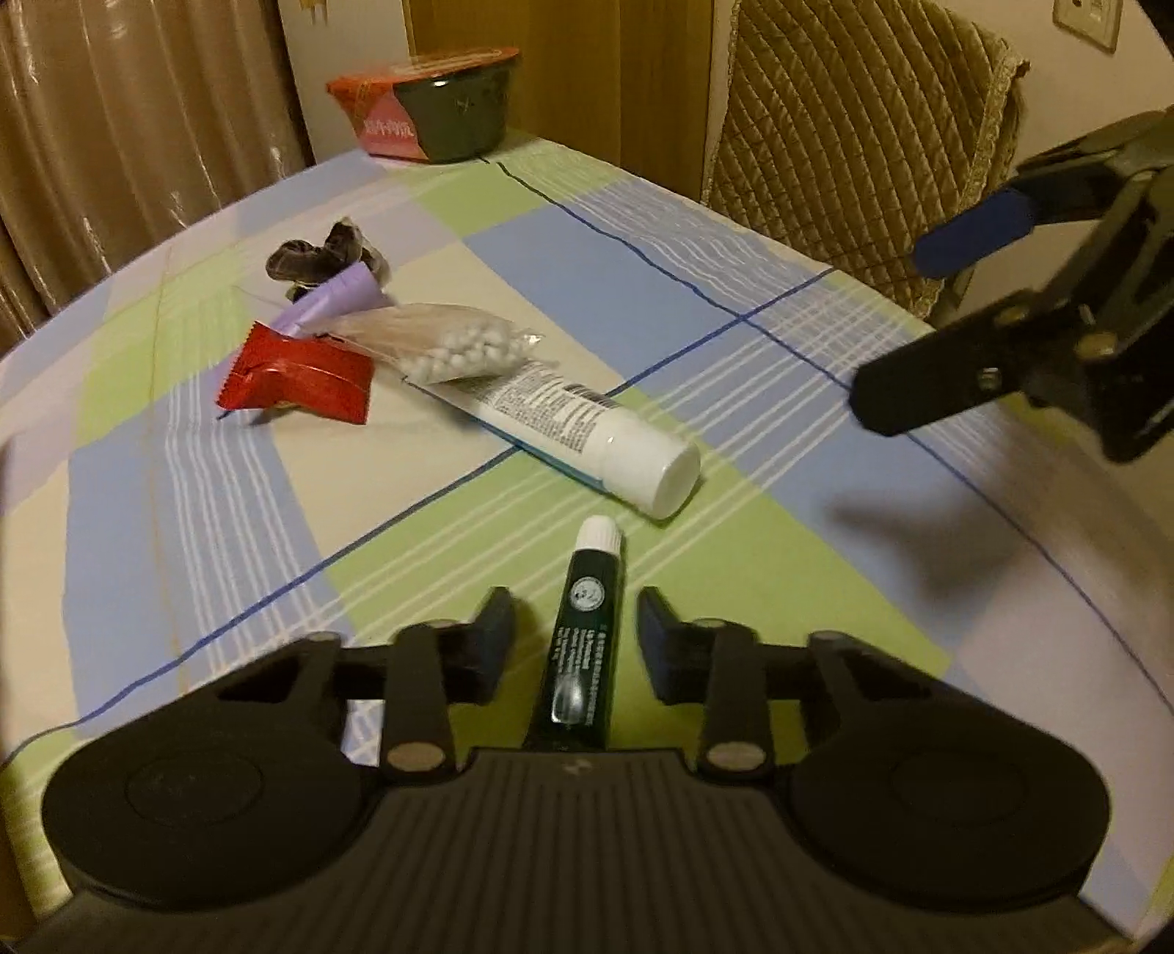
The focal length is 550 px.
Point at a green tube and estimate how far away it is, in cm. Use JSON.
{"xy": [572, 710], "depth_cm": 13.6}
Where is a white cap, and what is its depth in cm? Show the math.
Position in the image: (654, 468)
Edges: (630, 503), (672, 435)
Size in the image = √((672 − 630)² + (503 − 435)²) = 80 px
Physical size ≈ 2.6 cm
Distance from the camera = focal length × physical size / size in the image = 550 × 2.6 / 80 = 17.9 cm
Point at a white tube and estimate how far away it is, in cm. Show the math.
Position in the image: (556, 419)
Edges: (546, 461), (585, 387)
Size in the image = √((585 − 546)² + (461 − 387)²) = 84 px
Physical size ≈ 3.0 cm
Distance from the camera = focal length × physical size / size in the image = 550 × 3.0 / 84 = 19.6 cm
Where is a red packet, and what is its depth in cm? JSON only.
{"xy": [315, 376], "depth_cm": 22.0}
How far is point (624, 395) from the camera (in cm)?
23.2
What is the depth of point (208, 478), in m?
0.214
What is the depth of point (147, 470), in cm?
21.8
